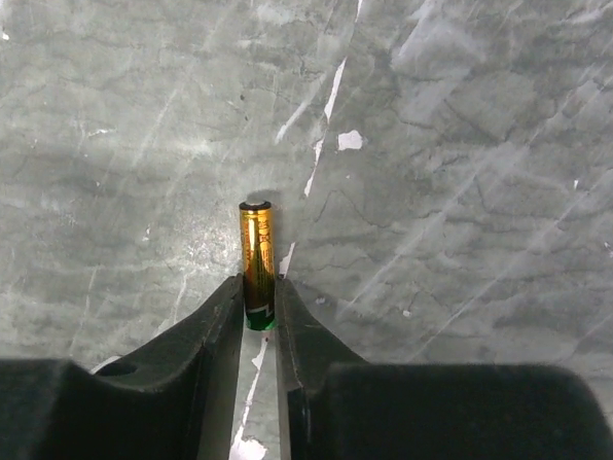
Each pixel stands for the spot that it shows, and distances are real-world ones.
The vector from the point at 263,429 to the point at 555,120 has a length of 14.4 cm.
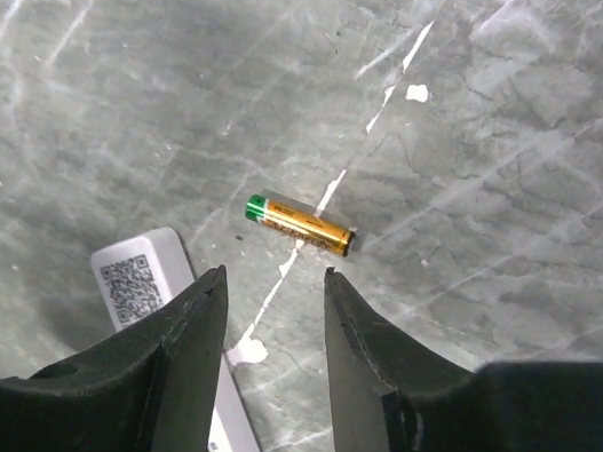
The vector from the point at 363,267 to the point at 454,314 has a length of 3.7 cm.
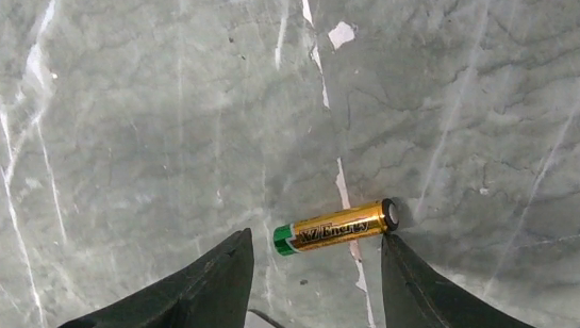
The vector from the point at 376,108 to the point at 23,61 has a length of 13.8 cm.
